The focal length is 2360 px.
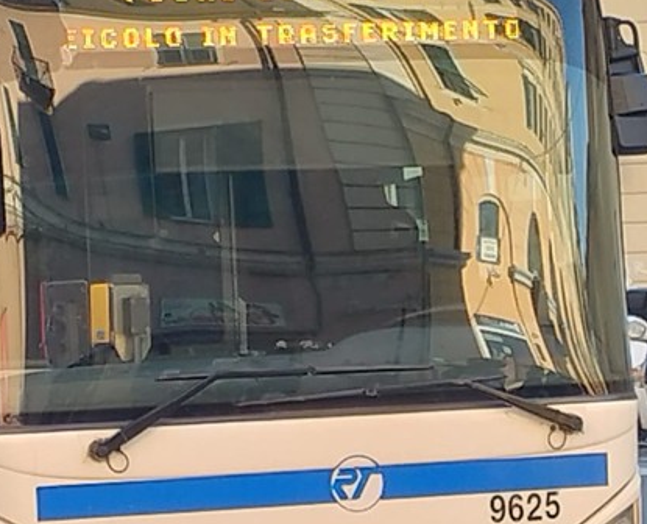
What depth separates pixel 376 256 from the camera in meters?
7.67

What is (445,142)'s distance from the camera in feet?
25.5

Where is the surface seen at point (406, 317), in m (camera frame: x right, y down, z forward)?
(0.27, 0.18, 7.68)

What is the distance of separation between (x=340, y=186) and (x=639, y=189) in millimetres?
23604

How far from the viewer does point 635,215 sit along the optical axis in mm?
30997

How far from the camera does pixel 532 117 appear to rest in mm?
7883

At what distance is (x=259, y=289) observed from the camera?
7540 millimetres

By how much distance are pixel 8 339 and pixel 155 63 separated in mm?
1010

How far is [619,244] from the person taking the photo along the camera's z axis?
8.08 metres

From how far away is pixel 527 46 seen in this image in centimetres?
790

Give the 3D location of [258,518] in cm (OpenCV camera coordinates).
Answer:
(-21, 81, 748)

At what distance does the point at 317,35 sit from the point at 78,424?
1.51 meters

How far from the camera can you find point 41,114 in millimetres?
7452

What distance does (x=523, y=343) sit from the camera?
777 cm

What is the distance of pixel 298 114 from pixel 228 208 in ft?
1.28

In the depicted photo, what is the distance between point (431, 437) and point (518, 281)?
603 mm

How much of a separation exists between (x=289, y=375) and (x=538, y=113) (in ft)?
4.08

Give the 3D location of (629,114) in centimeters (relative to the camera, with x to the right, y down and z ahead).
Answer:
(103, -50, 802)
